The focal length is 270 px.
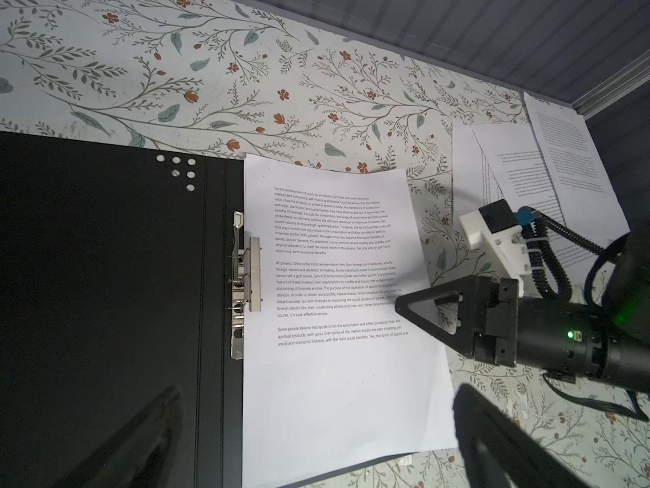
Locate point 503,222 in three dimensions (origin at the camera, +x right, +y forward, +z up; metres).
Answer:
(0.172, 0.269, 0.019)

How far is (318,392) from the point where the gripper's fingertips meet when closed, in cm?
19.4

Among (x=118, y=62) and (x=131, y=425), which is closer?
(x=131, y=425)

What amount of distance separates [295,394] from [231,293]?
110 millimetres

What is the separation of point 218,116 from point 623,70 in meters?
0.880

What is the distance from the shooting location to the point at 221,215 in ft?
0.953

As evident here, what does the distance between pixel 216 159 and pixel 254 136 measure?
58mm

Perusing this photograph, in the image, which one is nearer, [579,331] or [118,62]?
[579,331]

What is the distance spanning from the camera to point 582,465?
1.162ft

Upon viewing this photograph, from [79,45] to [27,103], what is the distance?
87 mm

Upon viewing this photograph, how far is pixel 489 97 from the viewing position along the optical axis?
1.816 feet

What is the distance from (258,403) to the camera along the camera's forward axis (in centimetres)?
24.6

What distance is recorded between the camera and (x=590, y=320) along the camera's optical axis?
8.79 inches

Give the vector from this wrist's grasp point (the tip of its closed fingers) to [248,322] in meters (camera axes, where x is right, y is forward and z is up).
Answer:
(-0.071, 0.170, -0.020)

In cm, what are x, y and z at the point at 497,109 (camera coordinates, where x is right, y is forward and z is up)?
(34.1, 55.1, 24.8)

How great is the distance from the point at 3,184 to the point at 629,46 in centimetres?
102.8

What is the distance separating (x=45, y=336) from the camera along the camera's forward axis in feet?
0.688

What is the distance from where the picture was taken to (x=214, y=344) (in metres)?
0.250

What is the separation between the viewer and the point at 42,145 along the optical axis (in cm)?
25.0

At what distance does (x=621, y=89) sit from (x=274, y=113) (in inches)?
32.16

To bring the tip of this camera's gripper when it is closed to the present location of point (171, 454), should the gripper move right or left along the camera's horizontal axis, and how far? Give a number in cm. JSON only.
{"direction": "left", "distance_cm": 4.5}

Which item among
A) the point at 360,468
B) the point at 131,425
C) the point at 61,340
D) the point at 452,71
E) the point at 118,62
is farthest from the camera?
the point at 452,71

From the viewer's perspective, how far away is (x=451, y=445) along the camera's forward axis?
301mm

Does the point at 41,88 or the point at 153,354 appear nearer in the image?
the point at 153,354

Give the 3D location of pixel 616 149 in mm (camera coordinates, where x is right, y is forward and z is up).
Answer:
(679, 657, 205)

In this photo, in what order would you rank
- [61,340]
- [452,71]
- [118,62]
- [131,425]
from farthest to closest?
1. [452,71]
2. [118,62]
3. [61,340]
4. [131,425]

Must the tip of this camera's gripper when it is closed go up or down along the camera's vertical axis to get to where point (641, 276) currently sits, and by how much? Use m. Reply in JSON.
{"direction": "up", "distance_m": 0.032}
